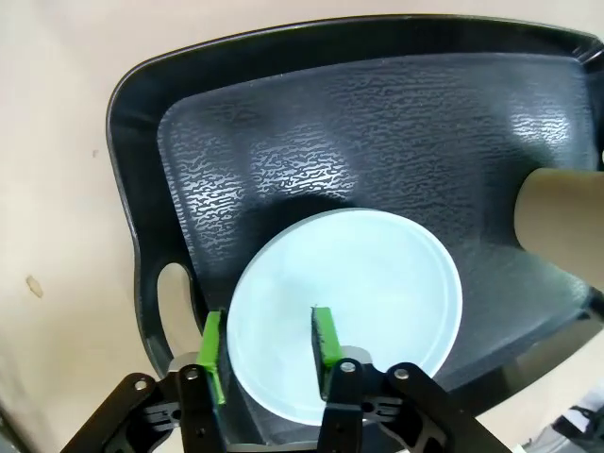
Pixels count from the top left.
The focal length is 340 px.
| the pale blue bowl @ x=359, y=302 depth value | 17.6 cm |
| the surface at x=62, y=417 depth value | 19.9 cm |
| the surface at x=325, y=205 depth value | 19.2 cm |
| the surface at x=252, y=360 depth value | 15.6 cm |
